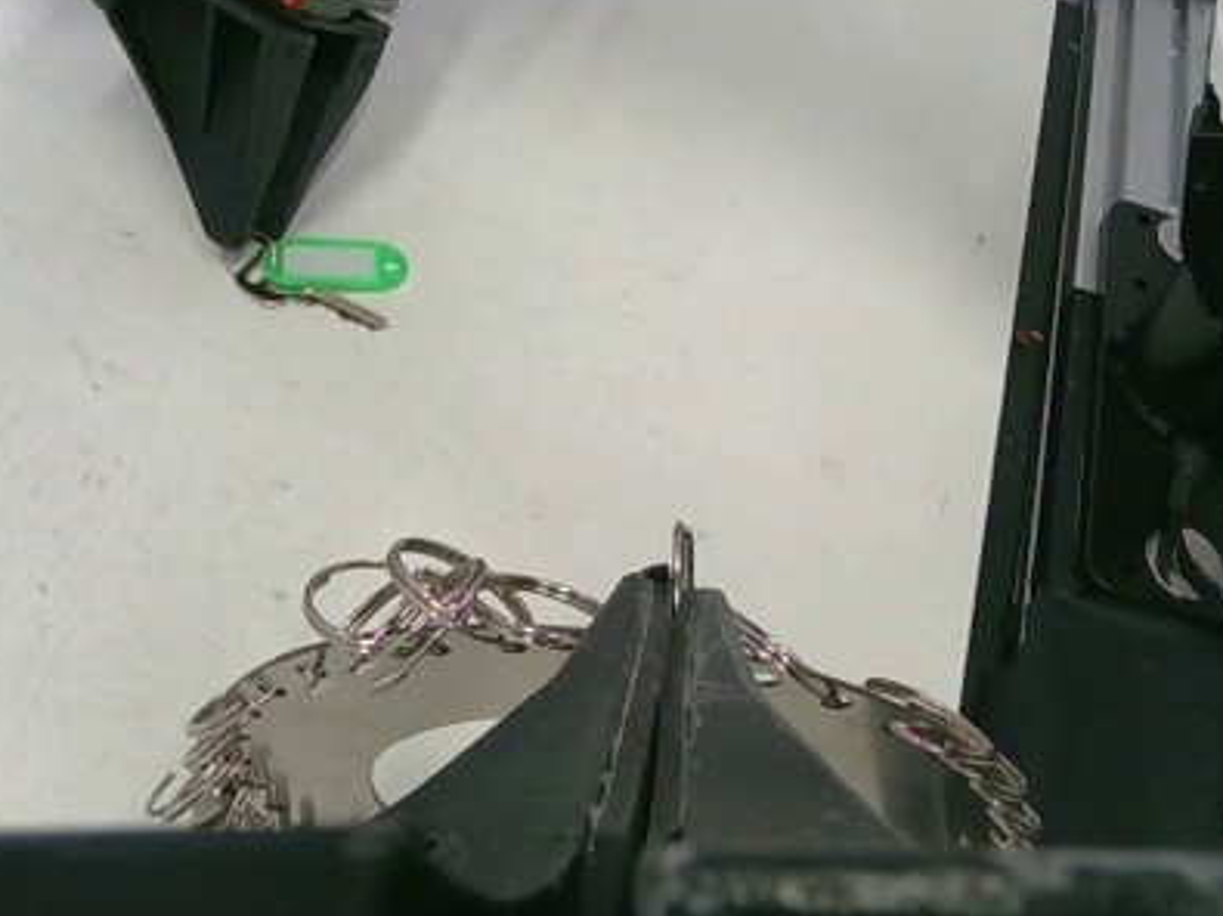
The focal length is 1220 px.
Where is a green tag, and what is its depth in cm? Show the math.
Position in the image: (332, 267)
Opposite edges: (264, 266), (407, 266)
Apparent span = 407 − 264 = 143 px
Real span ≈ 4.8 cm
Depth = focal length × real span / apparent span = 1220 × 4.8 / 143 = 41.0 cm
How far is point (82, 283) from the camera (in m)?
0.40
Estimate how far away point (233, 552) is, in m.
0.36
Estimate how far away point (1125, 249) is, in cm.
50.4
